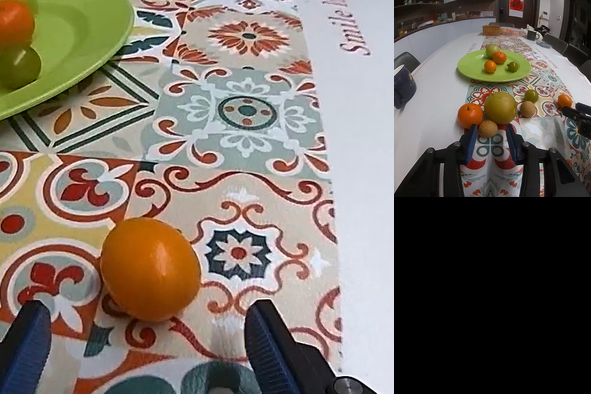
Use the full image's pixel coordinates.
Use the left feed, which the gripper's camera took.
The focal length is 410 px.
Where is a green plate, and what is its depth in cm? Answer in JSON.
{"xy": [76, 19], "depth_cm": 29.3}
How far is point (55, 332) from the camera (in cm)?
14.4
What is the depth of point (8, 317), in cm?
14.9
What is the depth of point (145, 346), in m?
0.139
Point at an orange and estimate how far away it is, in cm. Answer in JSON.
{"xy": [150, 269], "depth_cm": 12.9}
